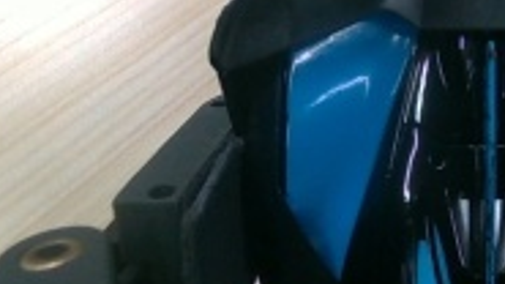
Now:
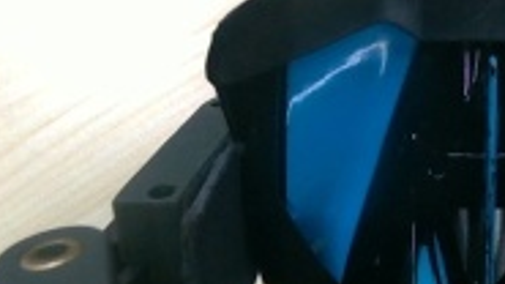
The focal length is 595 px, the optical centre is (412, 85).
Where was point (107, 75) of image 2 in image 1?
out of view
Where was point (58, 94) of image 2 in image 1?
out of view
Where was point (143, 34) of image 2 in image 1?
out of view
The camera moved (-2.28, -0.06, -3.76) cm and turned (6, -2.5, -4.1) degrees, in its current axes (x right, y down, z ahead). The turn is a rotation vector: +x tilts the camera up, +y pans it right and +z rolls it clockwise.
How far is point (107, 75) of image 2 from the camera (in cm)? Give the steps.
Same point in image 1: out of view, so can't triangulate
Depth ≈ 26.0 cm
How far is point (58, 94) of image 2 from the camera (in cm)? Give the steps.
Same point in image 1: out of view, so can't triangulate
Depth ≈ 25.0 cm
